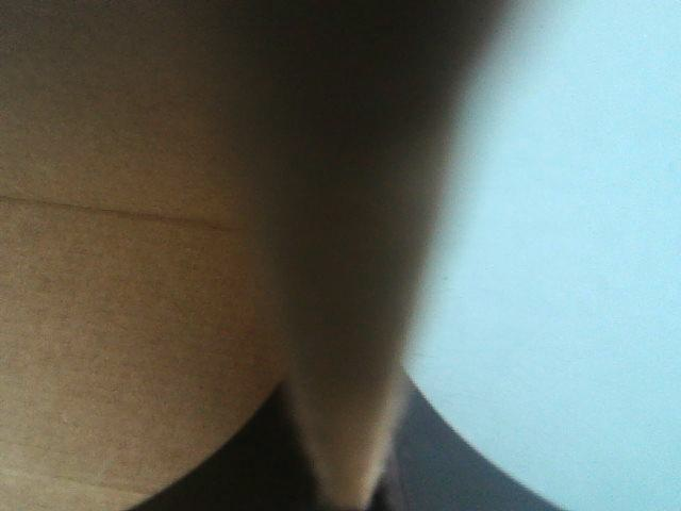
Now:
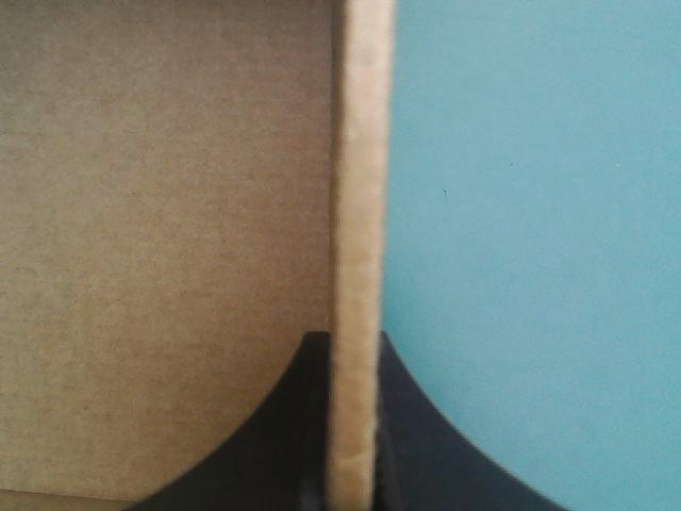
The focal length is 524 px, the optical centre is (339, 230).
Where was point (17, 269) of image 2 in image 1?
out of view
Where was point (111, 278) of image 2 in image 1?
out of view
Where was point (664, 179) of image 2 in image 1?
out of view
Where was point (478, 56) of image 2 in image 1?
out of view
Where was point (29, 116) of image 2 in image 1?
out of view
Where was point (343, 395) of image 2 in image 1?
moved
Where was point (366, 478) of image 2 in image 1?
moved
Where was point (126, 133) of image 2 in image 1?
out of view
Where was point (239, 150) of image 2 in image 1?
out of view
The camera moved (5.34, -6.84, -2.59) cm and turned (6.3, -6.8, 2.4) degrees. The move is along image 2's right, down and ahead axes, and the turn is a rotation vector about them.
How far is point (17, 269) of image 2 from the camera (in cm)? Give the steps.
Same point in image 1: out of view, so can't triangulate
Depth by eye ≈ 16.1 cm
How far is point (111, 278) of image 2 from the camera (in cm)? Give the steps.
Same point in image 1: out of view, so can't triangulate
Depth by eye ≈ 16.0 cm
